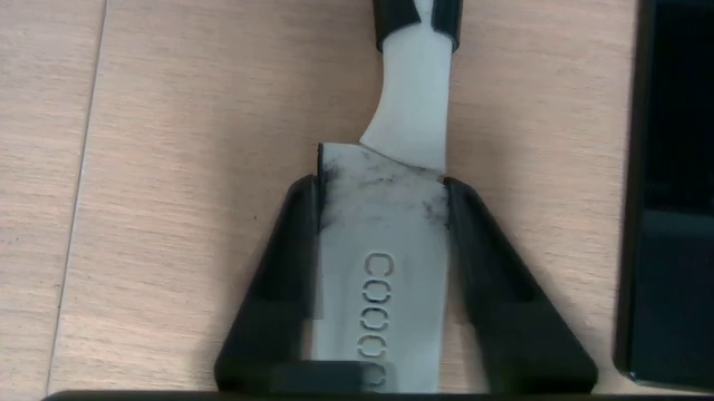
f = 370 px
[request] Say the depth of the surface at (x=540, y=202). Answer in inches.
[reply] Estimated at 5.9 inches.
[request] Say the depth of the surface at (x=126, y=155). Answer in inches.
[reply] Estimated at 5.9 inches.
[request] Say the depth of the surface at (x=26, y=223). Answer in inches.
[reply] Estimated at 5.7 inches.
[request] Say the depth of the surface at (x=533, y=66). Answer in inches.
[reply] Estimated at 6.1 inches.
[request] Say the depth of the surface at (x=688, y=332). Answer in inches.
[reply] Estimated at 5.7 inches.
